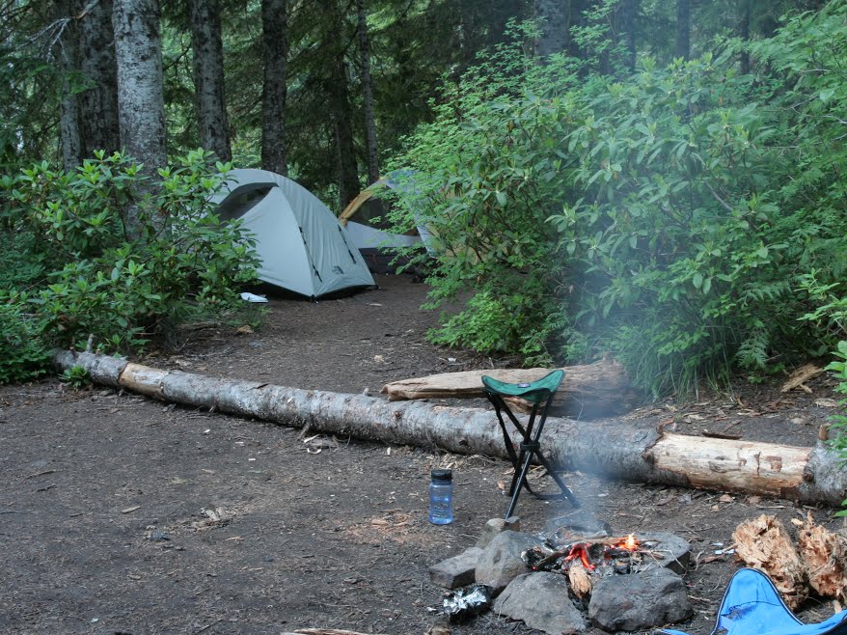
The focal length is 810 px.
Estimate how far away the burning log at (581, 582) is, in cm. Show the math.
Edges: (576, 560), (584, 599)
True size ≈ 16.8 cm
Apparent size = √((584 - 576)² + (599 - 560)²) = 40 px
Depth = focal length · true size / apparent size = 810 · 16.8 / 40 = 340.2 cm
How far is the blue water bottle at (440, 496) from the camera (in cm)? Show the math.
Edges: (440, 468), (441, 524)
True size ≈ 30.9 cm
Apparent size = √((441 - 440)² + (524 - 468)²) = 56 px
Depth = focal length · true size / apparent size = 810 · 30.9 / 56 = 446.9 cm
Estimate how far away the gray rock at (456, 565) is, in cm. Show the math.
Edges: (429, 576), (483, 549)
True size ≈ 27.1 cm
Apparent size = √((483 - 429)² + (576 - 549)²) = 60 px
Depth = focal length · true size / apparent size = 810 · 27.1 / 60 = 365.9 cm
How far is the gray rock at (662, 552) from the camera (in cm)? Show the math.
Edges: (634, 534), (689, 560)
True size ≈ 27.6 cm
Apparent size = √((689 - 634)² + (560 - 534)²) = 61 px
Depth = focal length · true size / apparent size = 810 · 27.6 / 61 = 366.5 cm
